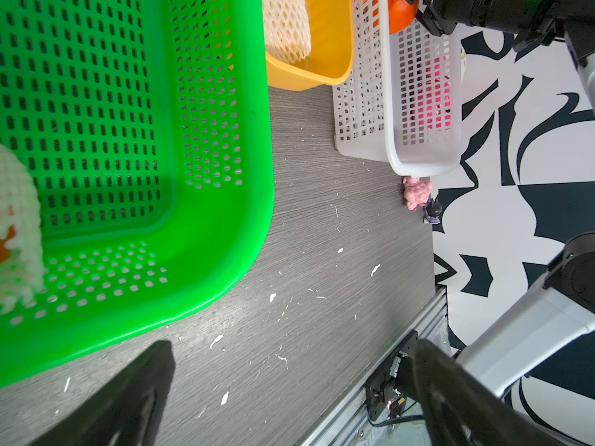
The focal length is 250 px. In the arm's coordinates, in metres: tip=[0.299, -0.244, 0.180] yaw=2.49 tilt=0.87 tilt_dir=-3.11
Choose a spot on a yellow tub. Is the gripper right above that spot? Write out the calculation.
Yellow tub: pixel (326, 33)
Going straight down, the gripper lands at: (211, 311)
Gap right in the picture ≈ 0.163 m
Gap up in the picture ≈ 0.258 m
Picture right, in the arm's axes = (cos(yaw), sin(yaw)) = (cos(2.49), sin(2.49)) = (-0.795, 0.606)
Picture up, in the arm's axes = (-sin(yaw), cos(yaw)) = (-0.606, -0.795)
Move = gap right * picture right + gap up * picture up = 0.163 * (-0.795, 0.606) + 0.258 * (-0.606, -0.795) = (-0.286, -0.106) m
Target = tip + move = (0.299, -0.244) + (-0.286, -0.106) = (0.013, -0.350) m
Distance to move = sqrt((-0.286)^2 + (-0.106)^2) = 0.305 m
Lined up (within 0.02 m)? 0.305 >= 0.02, so no
